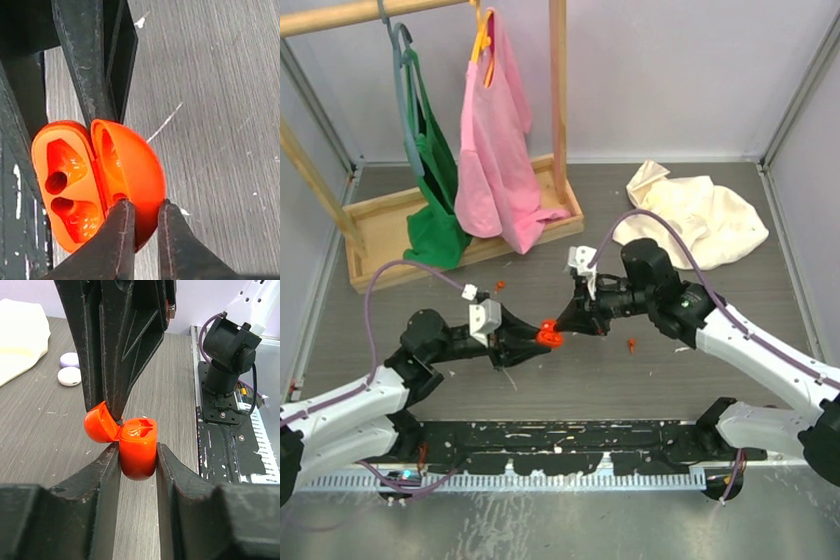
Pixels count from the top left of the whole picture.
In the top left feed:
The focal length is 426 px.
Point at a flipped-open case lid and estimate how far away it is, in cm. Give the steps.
Position in the image: (134, 165)
Edges: (114, 122), (153, 231)
Size in the image = sqrt((153 - 114)^2 + (231 - 122)^2) = 116 px
True size ≈ 3.8 cm
Depth = focal length * true size / size in the image = 426 * 3.8 / 116 = 14.0 cm
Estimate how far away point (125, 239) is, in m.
0.106
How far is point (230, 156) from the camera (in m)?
0.350
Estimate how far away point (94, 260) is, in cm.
9.0
